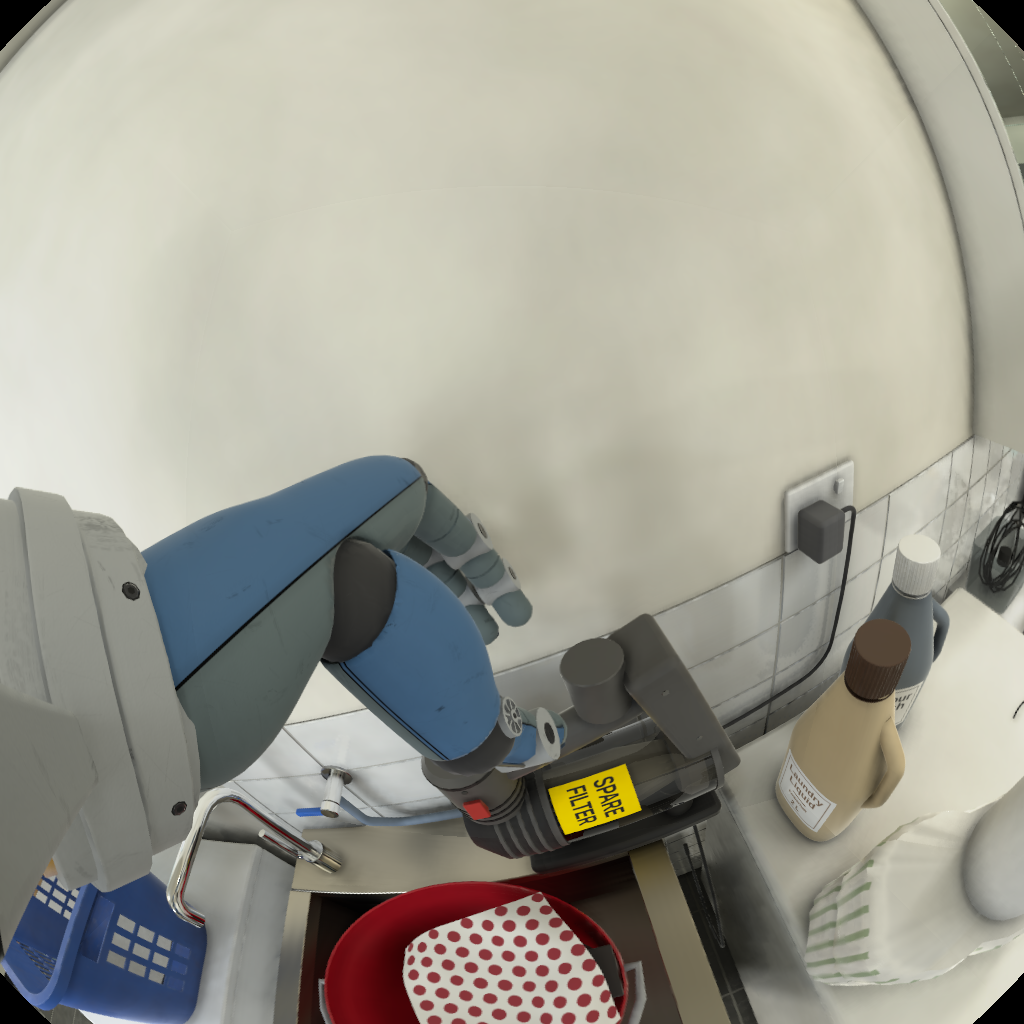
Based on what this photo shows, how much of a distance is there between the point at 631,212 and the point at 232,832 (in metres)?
1.125

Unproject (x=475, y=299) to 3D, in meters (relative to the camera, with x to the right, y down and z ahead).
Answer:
(-0.025, -0.148, 0.264)

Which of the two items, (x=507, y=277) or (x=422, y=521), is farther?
(x=507, y=277)

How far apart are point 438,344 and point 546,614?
0.246 m

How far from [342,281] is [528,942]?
1.837ft

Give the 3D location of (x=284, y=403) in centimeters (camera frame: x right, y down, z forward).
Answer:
(-17.1, -8.2, 27.3)

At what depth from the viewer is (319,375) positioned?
0.270 meters

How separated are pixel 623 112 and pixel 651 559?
389mm

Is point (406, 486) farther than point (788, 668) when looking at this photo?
No

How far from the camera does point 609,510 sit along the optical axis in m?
0.336

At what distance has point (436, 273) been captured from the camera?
0.253 m

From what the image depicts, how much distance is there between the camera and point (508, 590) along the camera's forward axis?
0.896 feet

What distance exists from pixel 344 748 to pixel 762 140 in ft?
2.556

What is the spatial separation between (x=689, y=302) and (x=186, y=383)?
1.340 ft

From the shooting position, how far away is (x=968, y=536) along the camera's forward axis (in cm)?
45.0

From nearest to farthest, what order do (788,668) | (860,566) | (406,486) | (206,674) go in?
1. (206,674)
2. (406,486)
3. (860,566)
4. (788,668)

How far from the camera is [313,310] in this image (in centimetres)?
25.1

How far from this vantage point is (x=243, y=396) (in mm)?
266

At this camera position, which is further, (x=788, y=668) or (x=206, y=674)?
(x=788, y=668)

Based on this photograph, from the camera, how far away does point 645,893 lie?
31.0cm

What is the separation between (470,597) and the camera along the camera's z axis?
0.285 meters

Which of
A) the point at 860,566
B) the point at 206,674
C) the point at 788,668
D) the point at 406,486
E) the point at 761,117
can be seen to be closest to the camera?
the point at 206,674

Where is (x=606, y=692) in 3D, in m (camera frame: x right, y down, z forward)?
(0.066, 0.125, 0.265)
